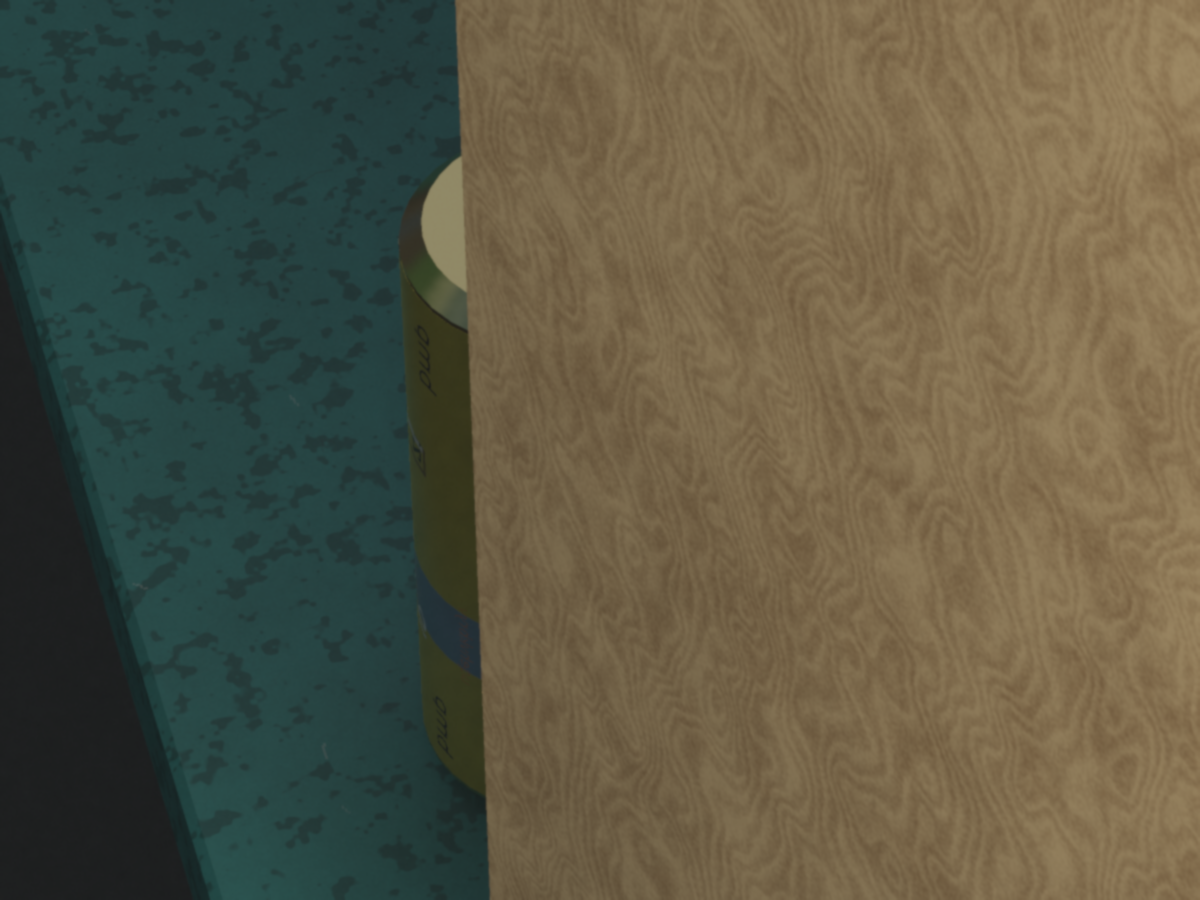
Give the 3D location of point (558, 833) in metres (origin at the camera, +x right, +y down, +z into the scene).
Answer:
(-0.006, 0.056, 0.763)

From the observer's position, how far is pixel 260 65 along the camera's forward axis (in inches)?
44.22

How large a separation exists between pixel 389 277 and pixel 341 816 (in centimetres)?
14.1

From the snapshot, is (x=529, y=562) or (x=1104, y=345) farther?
(x=529, y=562)

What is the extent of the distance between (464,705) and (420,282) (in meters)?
0.10

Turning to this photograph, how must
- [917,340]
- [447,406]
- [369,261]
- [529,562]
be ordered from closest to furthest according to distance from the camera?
[917,340] < [529,562] < [447,406] < [369,261]

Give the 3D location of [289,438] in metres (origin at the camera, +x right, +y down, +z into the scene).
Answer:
(-0.062, -0.002, 1.050)

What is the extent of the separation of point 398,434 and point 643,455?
384 mm

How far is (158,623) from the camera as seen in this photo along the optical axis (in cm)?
101.7

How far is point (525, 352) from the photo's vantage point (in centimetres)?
69.7

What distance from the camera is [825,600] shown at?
2.064ft

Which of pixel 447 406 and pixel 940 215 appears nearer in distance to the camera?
pixel 940 215

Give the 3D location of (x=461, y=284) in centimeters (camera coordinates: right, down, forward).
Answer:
(-2.3, -2.8, 89.1)

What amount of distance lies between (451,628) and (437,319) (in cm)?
8.0

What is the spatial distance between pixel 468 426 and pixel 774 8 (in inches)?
13.24

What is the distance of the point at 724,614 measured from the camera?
0.66 m

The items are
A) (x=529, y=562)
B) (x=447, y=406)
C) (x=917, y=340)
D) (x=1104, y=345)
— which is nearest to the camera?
(x=1104, y=345)

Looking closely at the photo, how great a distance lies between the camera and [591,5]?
627 mm

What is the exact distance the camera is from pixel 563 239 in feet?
2.19

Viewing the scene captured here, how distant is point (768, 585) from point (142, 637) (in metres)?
0.39

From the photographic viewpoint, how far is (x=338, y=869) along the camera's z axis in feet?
3.20

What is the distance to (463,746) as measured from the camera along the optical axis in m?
0.97
